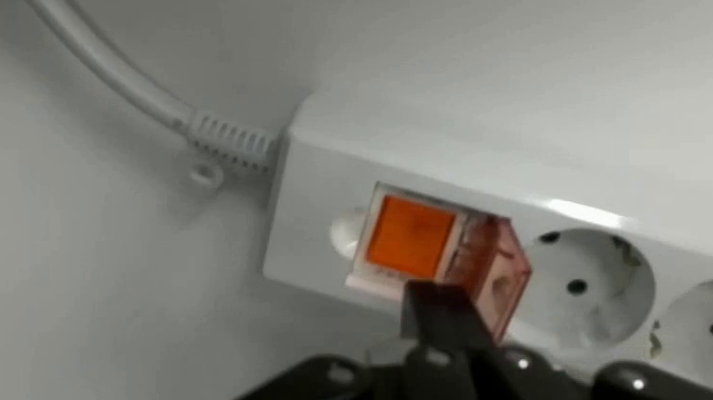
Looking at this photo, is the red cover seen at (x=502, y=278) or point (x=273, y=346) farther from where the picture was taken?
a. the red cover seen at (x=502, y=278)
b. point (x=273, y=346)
b
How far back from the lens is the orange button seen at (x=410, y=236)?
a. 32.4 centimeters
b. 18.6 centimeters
b
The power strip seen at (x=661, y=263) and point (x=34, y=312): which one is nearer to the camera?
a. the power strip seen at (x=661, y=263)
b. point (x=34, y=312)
a
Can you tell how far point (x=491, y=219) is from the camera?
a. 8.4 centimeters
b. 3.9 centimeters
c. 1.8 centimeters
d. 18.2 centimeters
d
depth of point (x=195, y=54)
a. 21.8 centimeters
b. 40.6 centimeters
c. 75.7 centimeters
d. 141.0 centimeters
a
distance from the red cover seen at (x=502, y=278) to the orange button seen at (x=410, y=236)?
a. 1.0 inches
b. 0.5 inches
a
